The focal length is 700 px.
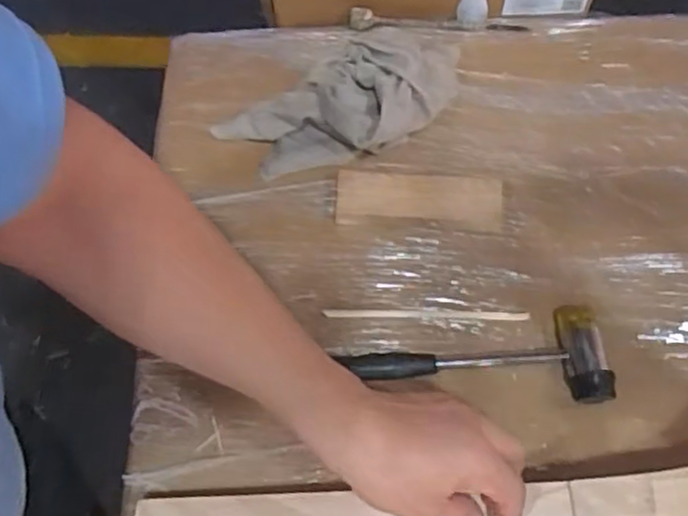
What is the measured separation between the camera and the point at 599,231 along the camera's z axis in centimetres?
69.3

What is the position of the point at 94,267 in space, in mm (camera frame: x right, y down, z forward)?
(-138, 4, 389)

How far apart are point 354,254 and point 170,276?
0.307m

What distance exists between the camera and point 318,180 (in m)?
0.720

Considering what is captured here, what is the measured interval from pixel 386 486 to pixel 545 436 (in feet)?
0.722

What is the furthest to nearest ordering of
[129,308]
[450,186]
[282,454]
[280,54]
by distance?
[280,54], [450,186], [282,454], [129,308]

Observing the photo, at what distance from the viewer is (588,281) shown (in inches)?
26.19

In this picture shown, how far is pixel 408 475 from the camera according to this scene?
0.437 metres

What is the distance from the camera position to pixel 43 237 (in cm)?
37.5

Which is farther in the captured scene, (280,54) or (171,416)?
(280,54)

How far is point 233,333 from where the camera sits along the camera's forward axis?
0.419 m

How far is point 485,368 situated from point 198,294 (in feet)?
1.027

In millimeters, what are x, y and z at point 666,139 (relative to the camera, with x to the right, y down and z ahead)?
(342, -127, 733)

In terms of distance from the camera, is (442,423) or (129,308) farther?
(442,423)

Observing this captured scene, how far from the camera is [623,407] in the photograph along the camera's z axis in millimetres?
612

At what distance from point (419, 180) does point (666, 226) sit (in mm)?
249

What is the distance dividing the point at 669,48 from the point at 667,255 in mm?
269

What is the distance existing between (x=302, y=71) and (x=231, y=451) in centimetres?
40.8

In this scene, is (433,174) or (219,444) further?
(433,174)

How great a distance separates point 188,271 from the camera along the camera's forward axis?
15.63 inches

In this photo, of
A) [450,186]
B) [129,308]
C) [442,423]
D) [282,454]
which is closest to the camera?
[129,308]

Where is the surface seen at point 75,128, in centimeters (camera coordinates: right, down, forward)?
(-14.0, -6.9, 36.1)

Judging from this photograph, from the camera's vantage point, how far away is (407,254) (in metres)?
0.681
